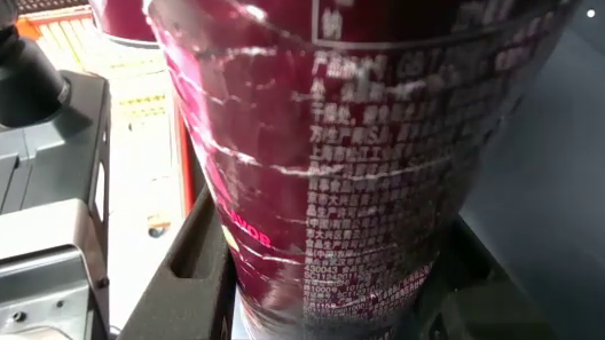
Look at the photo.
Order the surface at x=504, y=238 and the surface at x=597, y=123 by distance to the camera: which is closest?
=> The surface at x=504, y=238.
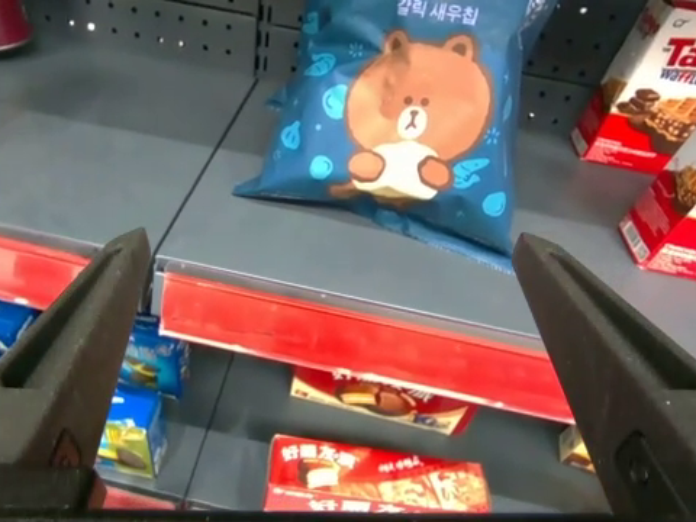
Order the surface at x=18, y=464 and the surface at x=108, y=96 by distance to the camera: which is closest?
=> The surface at x=18, y=464.
